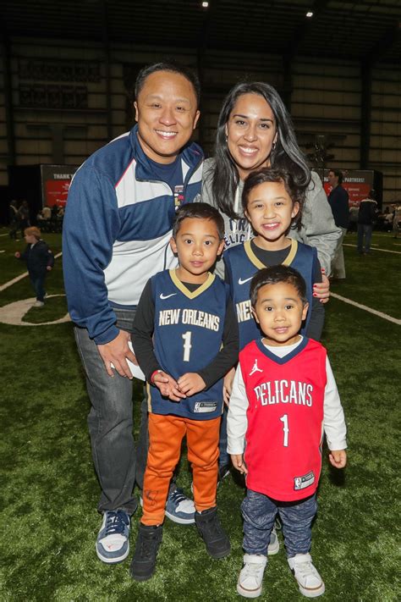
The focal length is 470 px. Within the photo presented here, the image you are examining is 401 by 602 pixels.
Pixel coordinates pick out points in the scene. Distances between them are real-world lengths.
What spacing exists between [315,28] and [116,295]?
1018 inches

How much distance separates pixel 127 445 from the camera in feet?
7.34

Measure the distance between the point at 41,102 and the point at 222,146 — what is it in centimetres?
2463

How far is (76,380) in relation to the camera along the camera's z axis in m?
4.35

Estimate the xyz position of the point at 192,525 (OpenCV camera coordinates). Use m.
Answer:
(-0.04, 1.16, 2.45)

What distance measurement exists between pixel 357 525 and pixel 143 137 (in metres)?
2.16

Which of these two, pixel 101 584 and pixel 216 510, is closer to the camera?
pixel 101 584

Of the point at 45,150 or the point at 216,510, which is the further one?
the point at 45,150

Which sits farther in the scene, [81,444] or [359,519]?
[81,444]

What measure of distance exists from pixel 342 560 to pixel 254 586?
1.54 feet

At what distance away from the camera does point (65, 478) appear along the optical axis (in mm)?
2836

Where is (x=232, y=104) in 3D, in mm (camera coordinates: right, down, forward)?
(154, -955, 2303)

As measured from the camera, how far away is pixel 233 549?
2260 mm

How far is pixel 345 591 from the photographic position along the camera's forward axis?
1.99 metres

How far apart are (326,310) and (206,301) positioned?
494cm

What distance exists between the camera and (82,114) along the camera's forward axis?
79.1 ft

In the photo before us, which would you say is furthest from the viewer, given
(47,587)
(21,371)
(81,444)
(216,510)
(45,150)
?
(45,150)

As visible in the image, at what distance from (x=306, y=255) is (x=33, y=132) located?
25060 mm

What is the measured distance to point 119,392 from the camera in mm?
2166

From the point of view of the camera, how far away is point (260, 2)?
68.9 ft

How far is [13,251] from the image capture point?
13.6 meters

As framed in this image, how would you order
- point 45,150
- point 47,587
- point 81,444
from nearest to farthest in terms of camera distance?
1. point 47,587
2. point 81,444
3. point 45,150

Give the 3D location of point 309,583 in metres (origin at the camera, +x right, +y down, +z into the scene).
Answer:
(0.45, 1.18, 1.98)
